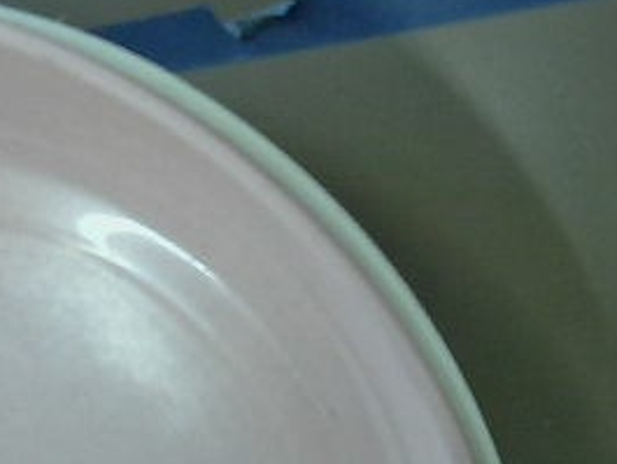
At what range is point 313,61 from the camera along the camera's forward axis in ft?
0.576

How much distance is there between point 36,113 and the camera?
0.174 metres

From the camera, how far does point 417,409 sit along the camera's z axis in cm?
16.4

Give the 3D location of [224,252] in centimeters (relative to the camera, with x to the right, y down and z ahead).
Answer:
(-1.4, 0.3, 17.7)

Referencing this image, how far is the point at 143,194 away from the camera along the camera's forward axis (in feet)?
0.585

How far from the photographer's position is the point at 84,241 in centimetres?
18.9

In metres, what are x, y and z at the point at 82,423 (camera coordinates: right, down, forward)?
(-0.042, 0.036, 0.203)

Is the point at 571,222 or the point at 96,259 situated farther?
the point at 96,259

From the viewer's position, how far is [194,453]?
19.6 centimetres

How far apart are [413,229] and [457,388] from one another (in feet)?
0.101

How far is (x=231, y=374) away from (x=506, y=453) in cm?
4.9

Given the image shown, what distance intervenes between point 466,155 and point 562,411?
45 mm

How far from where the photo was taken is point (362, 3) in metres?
0.170

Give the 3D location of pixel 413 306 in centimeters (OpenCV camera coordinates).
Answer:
(1.5, 1.1, 15.5)

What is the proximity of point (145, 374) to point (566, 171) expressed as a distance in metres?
0.083

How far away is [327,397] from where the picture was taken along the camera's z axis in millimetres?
180

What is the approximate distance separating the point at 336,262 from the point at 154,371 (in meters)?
0.051

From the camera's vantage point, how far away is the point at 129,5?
0.185 metres

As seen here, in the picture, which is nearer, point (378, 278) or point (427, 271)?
point (378, 278)
